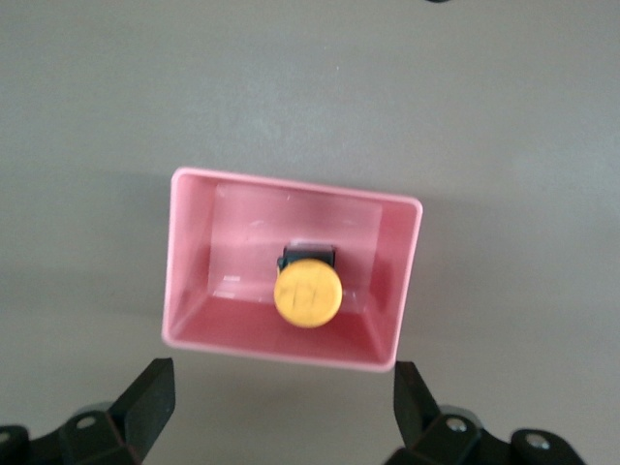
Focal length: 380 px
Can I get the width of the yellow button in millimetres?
roughly 38mm
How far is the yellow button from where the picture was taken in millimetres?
roughly 211mm
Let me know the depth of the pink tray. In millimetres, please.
roughly 284mm
